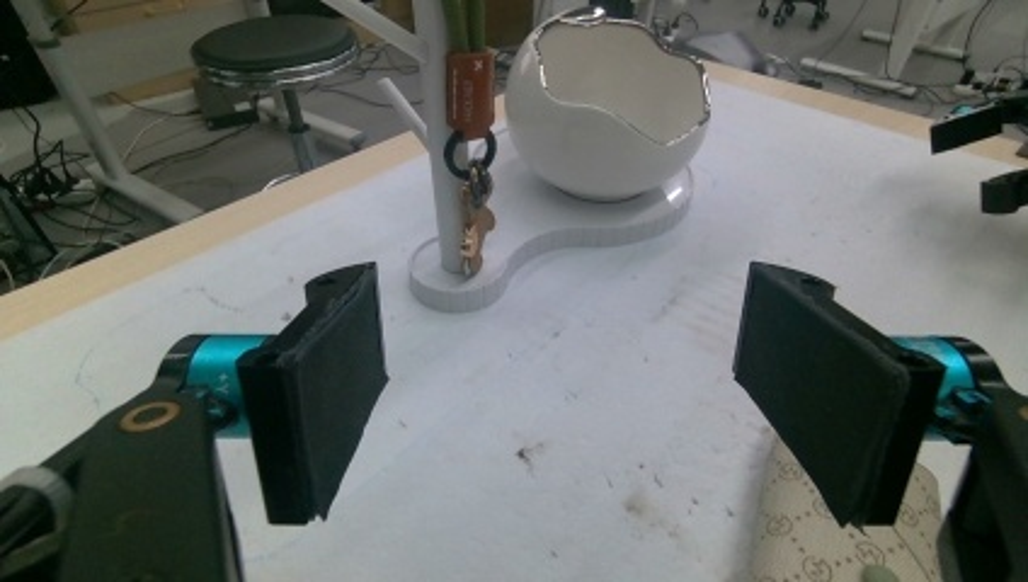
Operator: I'm about to grab the orange tag located at column 469, row 66. How wide is it in centimetres?
Robot: 2.0 centimetres.
Operator: Find the depth of the orange tag located at column 469, row 66. Measure in centimetres.
Robot: 22.0 centimetres.
Operator: Tell me how long the orange tag located at column 469, row 66 is, end to end. Measure in centimetres.
Robot: 3.6 centimetres.
